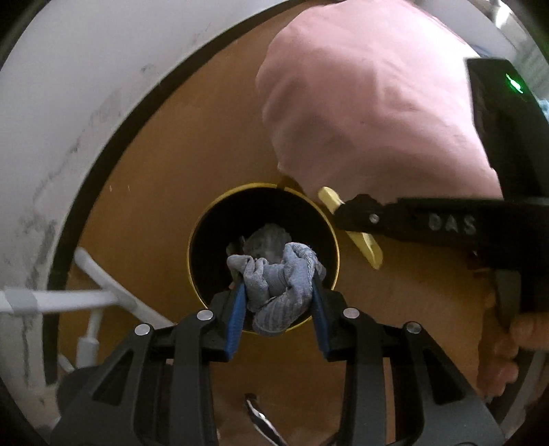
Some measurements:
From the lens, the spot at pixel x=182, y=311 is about 52 cm away.
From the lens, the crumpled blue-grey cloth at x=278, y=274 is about 11 cm away.
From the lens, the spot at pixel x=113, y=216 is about 57 cm away.
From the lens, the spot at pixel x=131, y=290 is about 52 cm away.
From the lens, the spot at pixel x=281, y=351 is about 47 cm away.
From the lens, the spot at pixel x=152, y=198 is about 60 cm away.
